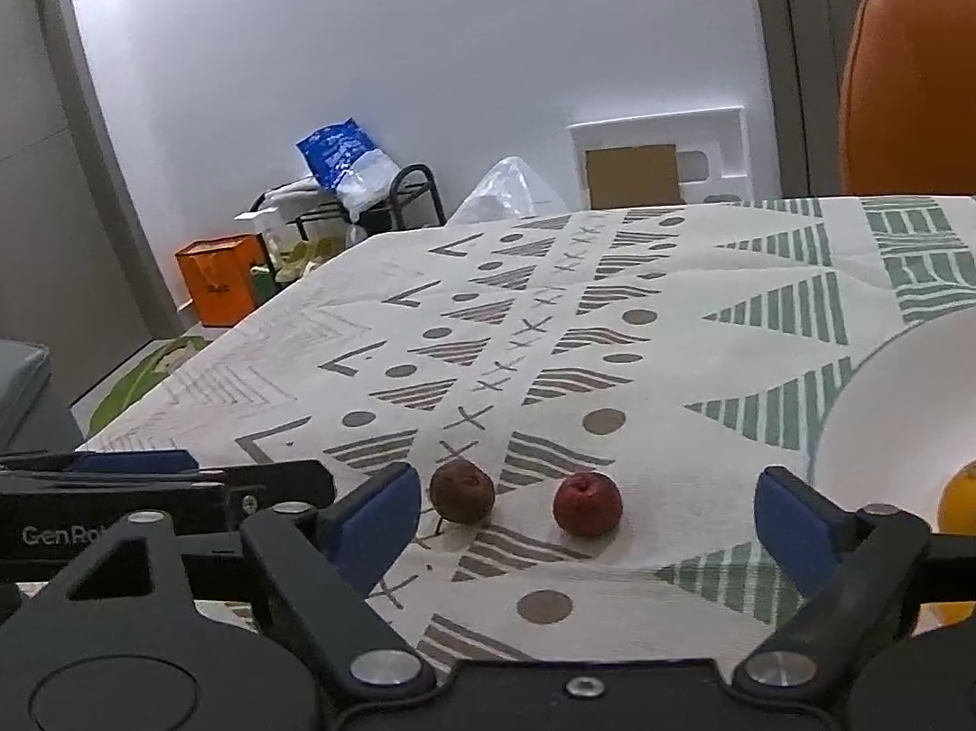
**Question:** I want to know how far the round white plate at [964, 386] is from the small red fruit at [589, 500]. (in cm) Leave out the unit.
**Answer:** 15.1

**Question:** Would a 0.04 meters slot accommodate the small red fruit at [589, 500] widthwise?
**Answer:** Yes.

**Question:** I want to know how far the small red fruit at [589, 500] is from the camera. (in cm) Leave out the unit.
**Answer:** 23.6

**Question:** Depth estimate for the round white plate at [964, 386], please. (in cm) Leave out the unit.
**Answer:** 23.3

